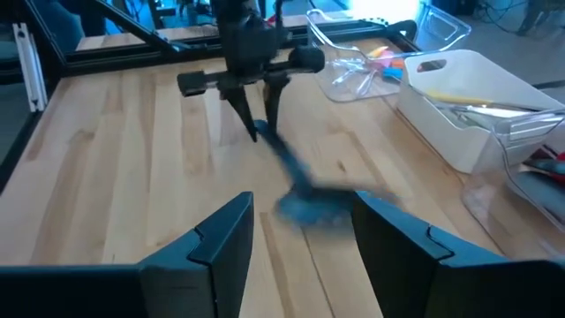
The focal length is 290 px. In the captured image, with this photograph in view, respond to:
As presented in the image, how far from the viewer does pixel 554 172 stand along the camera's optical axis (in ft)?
1.045

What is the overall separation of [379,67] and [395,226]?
0.565m

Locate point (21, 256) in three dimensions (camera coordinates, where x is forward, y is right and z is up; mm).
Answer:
(310, -282, -110)

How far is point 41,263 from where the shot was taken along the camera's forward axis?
0.305 m

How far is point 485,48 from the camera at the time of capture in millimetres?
2569

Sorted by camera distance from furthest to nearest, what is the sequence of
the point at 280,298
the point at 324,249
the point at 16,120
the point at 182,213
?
the point at 16,120
the point at 182,213
the point at 324,249
the point at 280,298

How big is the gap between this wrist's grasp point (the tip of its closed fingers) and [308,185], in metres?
0.273

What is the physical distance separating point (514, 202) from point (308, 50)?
324mm

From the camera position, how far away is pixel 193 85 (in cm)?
33.0

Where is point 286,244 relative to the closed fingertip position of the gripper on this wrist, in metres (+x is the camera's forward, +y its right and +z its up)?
(0.213, -0.004, -0.080)

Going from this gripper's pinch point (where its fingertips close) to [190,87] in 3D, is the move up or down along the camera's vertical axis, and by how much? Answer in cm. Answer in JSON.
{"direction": "up", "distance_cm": 9.7}

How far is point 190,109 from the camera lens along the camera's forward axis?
1.631 ft

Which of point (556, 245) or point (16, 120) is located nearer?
point (556, 245)

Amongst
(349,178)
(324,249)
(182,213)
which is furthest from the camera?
(349,178)

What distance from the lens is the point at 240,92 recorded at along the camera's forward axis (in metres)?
0.347

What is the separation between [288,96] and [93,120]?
1.094ft

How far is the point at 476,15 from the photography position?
3088mm

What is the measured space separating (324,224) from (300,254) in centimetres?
4.8

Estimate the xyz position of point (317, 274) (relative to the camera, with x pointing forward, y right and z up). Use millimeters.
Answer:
(299, 39, -123)

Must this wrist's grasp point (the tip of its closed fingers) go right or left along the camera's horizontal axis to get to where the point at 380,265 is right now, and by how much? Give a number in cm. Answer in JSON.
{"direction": "right", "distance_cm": 1.9}

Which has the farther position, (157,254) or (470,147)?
(470,147)

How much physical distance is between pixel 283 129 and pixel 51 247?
0.331m

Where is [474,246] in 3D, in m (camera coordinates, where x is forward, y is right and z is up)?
(0.065, 0.045, -0.021)

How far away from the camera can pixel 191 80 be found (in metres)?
0.329

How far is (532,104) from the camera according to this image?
1.274 feet

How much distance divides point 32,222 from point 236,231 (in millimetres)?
393

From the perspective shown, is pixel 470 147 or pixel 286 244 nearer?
pixel 286 244
